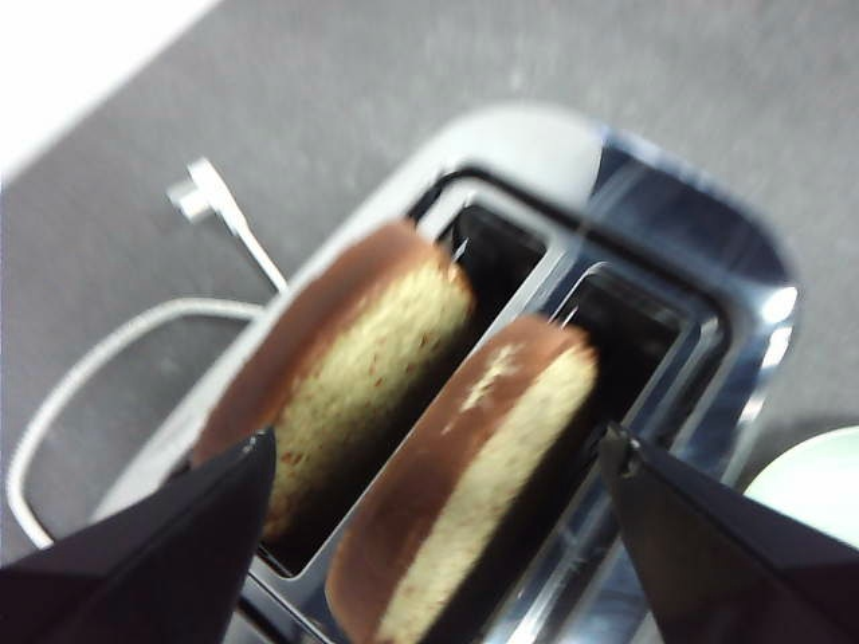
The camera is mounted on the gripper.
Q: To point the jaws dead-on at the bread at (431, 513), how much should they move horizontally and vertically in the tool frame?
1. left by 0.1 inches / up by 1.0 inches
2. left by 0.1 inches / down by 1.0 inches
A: 2
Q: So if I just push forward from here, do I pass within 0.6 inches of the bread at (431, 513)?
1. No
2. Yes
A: 1
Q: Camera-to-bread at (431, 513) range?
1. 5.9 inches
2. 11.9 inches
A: 1
